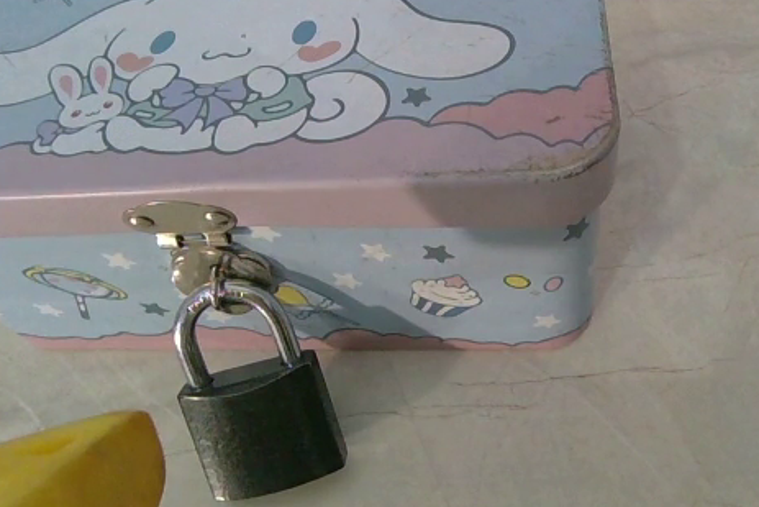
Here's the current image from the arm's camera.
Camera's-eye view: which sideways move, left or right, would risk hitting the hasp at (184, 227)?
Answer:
Left
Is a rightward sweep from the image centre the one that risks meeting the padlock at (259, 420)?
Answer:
No
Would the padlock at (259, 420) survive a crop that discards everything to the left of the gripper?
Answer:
No
